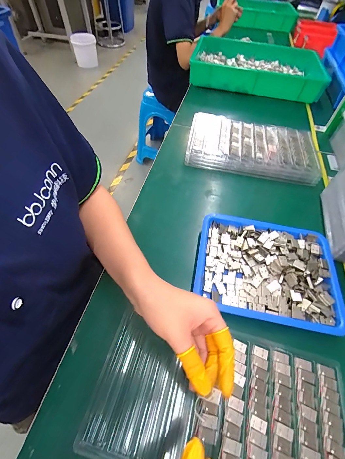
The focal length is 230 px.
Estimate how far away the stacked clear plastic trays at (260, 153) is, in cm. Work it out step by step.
Opposite edges: (187, 140), (318, 161)
True size ~ 32.2 cm
Apparent size = sqrt((318 - 187)**2 + (161 - 140)**2) = 133 px
Depth = focal length * true size / apparent size = 230 * 32.2 / 133 = 55.7 cm
